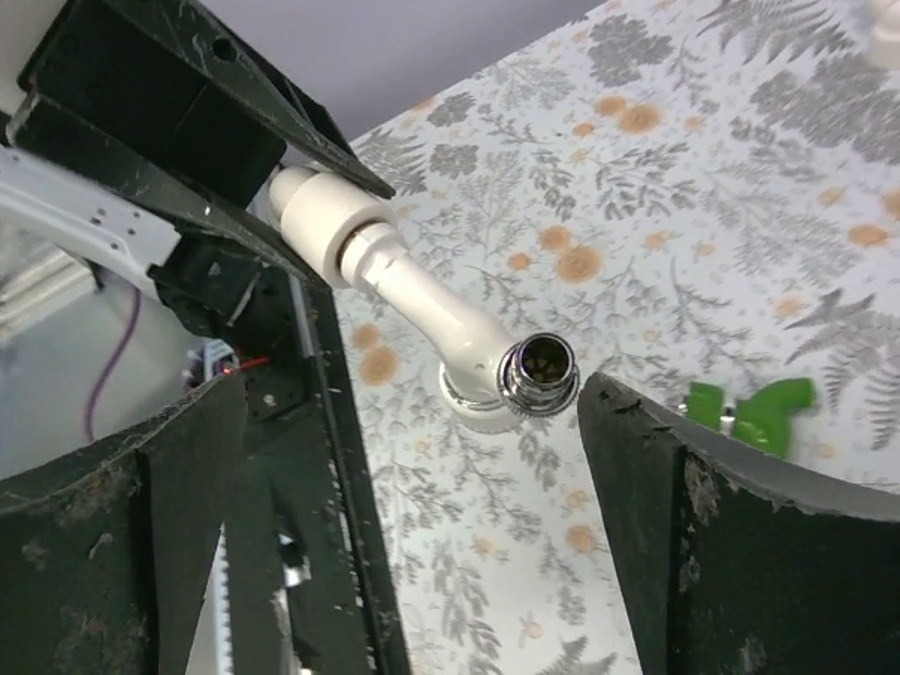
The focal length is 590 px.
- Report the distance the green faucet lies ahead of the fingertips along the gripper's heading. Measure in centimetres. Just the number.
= 9.7
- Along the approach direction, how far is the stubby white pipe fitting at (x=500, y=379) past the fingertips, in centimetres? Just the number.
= 1.3
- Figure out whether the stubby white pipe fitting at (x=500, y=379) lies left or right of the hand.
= right
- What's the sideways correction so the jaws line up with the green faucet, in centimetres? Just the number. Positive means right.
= 21.7
